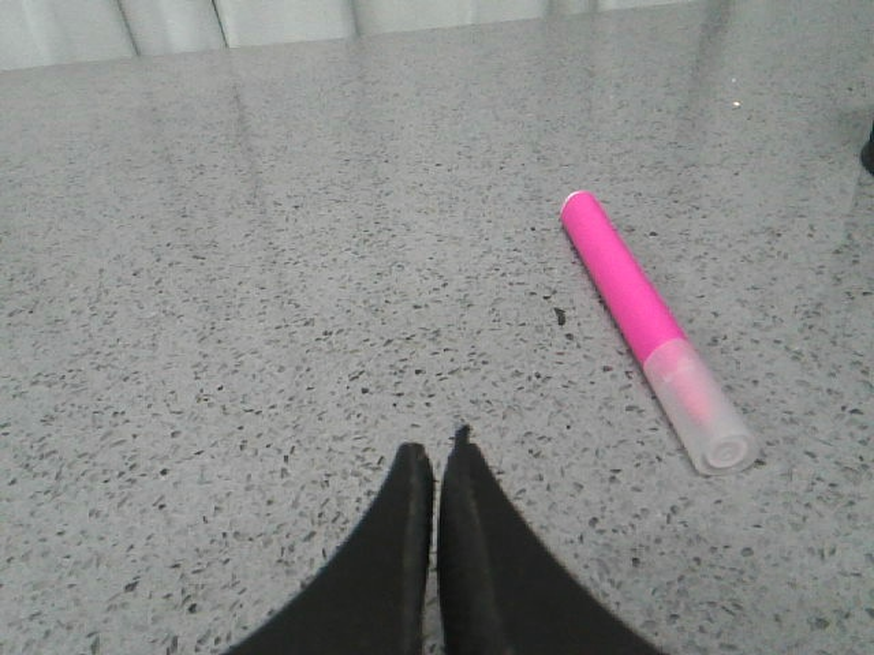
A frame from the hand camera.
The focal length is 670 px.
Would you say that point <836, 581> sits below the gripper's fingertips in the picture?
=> yes
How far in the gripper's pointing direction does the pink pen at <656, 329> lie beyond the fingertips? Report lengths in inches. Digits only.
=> 3.1
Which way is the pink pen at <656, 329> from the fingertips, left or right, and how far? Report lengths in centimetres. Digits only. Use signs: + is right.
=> +6.4
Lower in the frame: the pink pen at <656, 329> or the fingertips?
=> the fingertips
